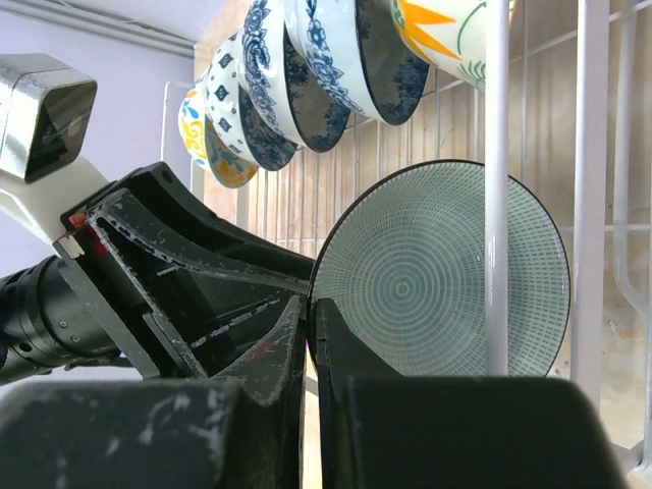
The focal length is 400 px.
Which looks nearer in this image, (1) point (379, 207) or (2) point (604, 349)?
(1) point (379, 207)

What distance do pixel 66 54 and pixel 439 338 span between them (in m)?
0.925

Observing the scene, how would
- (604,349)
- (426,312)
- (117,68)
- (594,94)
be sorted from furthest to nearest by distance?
(117,68) > (604,349) > (426,312) > (594,94)

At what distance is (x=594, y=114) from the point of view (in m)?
0.107

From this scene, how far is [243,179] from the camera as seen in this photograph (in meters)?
0.427

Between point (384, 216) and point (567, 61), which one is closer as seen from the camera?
point (384, 216)

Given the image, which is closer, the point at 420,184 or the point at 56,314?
the point at 420,184

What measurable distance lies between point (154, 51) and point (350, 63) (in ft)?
2.839

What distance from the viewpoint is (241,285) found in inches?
7.47

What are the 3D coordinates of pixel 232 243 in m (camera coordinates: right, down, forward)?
(-0.049, -0.002, 0.211)

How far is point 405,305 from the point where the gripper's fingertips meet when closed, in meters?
0.043

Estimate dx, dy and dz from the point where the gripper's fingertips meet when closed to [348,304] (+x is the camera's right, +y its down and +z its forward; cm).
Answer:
(1.3, 0.2, 1.0)

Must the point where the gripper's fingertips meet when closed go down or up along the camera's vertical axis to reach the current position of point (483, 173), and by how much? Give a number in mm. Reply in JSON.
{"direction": "up", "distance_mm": 48}

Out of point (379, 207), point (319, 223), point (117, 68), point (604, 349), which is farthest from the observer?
point (117, 68)

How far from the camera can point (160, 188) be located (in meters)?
0.199

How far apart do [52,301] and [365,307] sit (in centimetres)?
14.8

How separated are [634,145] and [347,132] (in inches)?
9.41

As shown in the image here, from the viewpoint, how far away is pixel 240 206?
472 mm

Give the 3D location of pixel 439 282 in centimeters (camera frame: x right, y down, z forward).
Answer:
(4.8, 1.5, 17.0)

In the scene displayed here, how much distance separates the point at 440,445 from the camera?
31mm

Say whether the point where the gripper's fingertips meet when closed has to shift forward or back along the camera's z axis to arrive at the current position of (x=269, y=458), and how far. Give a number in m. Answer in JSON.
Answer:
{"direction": "back", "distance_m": 0.099}

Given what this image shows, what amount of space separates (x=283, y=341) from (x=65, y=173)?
5.73 inches

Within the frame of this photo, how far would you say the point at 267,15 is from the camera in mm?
214

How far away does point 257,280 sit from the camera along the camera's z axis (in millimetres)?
187

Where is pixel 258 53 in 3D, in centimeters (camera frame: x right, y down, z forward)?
(-3.8, -10.8, 22.1)

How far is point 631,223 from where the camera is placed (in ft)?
0.620

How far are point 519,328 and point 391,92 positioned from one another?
15.0 cm
